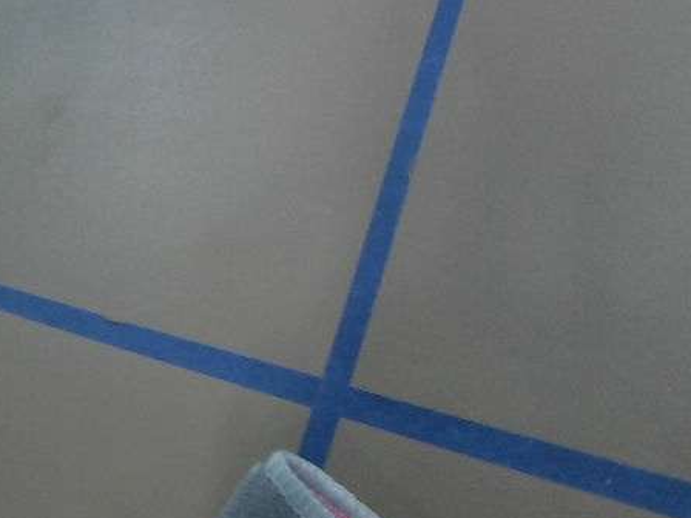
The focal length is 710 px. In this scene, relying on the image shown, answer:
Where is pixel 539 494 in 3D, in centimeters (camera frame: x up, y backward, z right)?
(-6.5, -20.0, 5.4)

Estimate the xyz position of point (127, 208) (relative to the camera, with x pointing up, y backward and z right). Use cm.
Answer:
(2.1, -29.2, -9.0)

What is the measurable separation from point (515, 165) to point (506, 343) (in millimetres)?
62

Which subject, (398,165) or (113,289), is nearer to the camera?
(398,165)

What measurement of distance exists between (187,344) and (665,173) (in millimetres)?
171

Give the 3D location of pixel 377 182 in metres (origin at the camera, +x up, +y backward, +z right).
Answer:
(0.028, -0.257, 0.011)

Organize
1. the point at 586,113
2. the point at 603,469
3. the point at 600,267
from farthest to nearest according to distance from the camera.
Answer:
the point at 586,113
the point at 600,267
the point at 603,469

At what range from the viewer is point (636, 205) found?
0.730 ft

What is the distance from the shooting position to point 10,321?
0.290 m

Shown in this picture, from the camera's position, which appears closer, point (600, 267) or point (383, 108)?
point (600, 267)

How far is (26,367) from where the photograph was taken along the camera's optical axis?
0.911 ft

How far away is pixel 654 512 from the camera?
0.190 meters

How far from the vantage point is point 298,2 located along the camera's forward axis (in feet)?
1.000

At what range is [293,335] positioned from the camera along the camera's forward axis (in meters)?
0.244

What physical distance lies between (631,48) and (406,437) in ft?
0.497

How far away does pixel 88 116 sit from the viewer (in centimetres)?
32.1

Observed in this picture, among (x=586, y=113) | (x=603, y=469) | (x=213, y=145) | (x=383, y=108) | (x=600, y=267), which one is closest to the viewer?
(x=603, y=469)

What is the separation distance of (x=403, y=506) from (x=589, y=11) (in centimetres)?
18.2

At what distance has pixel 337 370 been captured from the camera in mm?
234

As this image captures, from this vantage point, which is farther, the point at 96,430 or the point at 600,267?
the point at 96,430

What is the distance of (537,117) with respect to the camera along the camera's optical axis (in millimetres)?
245

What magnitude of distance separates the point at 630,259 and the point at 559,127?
53 mm

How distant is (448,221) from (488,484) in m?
0.086
